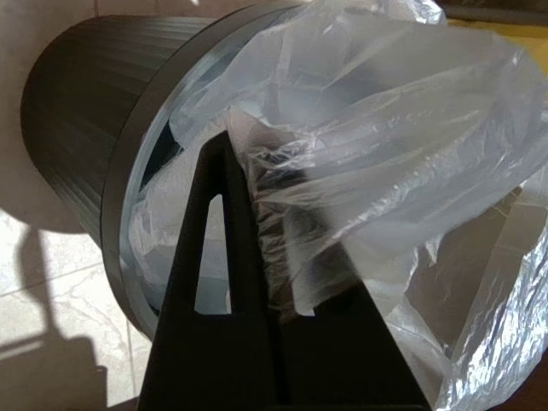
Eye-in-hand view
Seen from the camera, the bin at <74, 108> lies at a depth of 0.396 m.
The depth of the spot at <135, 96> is 0.326 m.
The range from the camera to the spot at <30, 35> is 0.500 m.
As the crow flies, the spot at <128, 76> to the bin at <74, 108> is 0.072 m.
